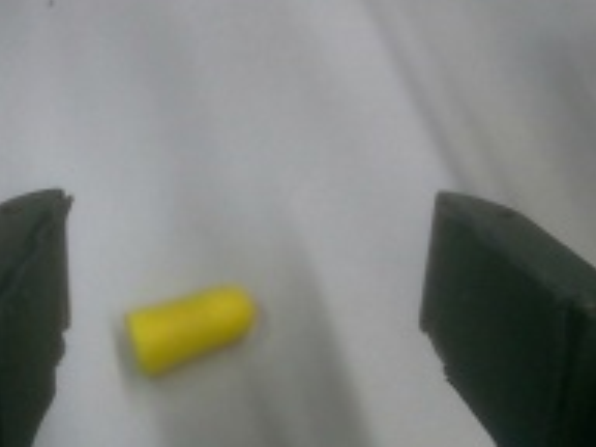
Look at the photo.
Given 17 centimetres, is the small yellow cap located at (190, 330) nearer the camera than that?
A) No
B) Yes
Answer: B
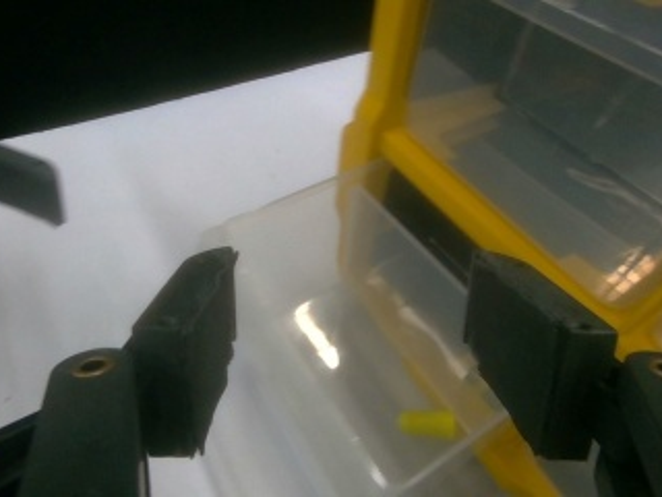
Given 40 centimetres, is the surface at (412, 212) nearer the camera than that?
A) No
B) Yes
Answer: B
